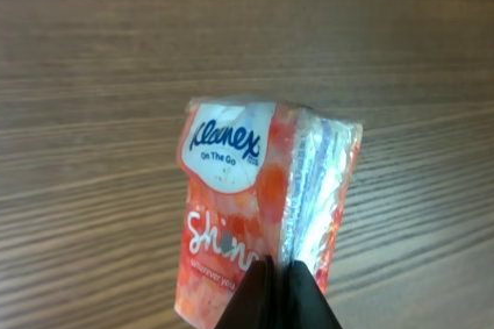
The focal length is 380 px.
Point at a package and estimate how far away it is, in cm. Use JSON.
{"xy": [267, 154], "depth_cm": 9.7}
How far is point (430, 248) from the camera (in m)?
0.339
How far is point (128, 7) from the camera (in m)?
0.192
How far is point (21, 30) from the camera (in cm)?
17.8
